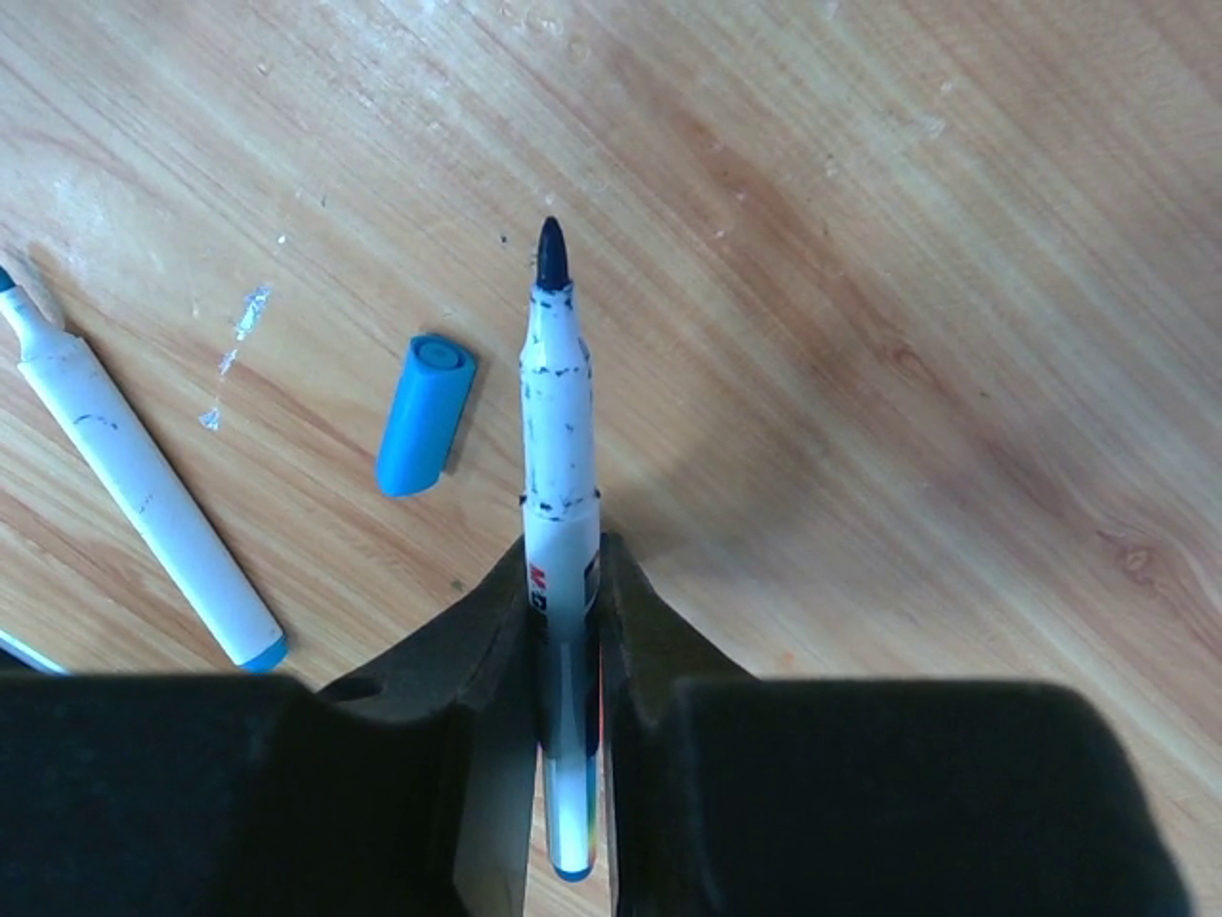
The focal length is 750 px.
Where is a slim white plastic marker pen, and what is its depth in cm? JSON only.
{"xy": [62, 367], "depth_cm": 15.3}
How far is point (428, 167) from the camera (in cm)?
11.7
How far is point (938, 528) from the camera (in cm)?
12.9
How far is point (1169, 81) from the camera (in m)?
0.09
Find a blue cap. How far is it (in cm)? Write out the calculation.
Position in the image: (440, 371)
Opposite edges: (392, 409), (457, 427)
Span in pixels = sqrt((457 - 392)^2 + (427 - 409)^2) = 67 px
Actual span: about 1.2 cm
Depth = focal length * actual span / span in pixels = 750 * 1.2 / 67 = 13.4 cm
